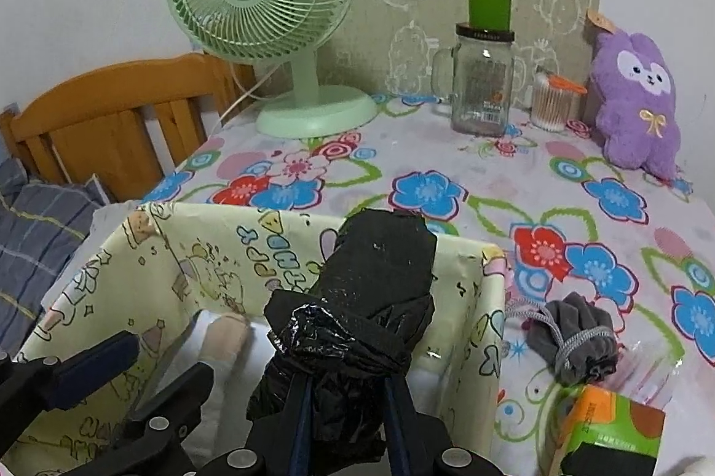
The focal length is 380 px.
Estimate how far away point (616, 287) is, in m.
0.248
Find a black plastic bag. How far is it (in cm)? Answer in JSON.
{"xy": [357, 325], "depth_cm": 12.7}
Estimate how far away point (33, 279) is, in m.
0.619
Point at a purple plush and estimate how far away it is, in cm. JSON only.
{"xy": [631, 76], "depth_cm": 32.5}
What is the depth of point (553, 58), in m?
0.426
